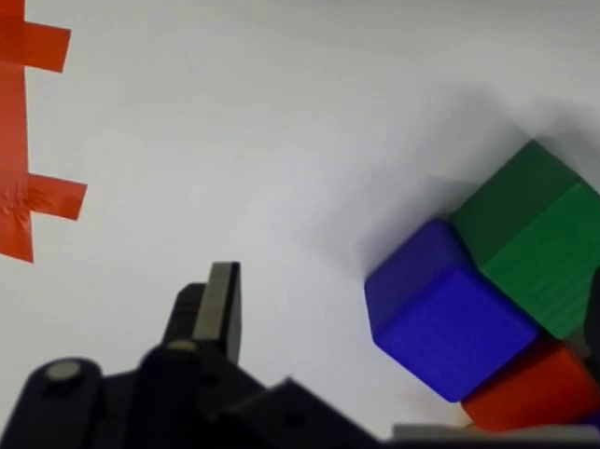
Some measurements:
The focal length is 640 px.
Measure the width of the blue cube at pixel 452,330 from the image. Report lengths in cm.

6.5 cm wide.

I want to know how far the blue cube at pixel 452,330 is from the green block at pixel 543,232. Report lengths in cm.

roughly 5.2 cm

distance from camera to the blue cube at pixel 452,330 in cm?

Close to 25.2 cm.

